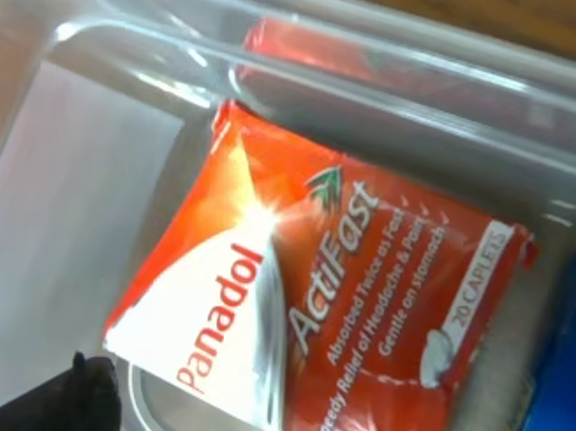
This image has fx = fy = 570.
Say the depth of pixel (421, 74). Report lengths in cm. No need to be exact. 17 cm
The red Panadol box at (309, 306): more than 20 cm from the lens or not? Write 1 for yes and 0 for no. 0
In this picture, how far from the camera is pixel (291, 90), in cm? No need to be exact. 18 cm
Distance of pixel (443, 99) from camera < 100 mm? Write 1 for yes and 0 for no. 0
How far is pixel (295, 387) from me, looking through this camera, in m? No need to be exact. 0.13 m
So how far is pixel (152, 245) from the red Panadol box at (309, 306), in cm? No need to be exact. 8 cm
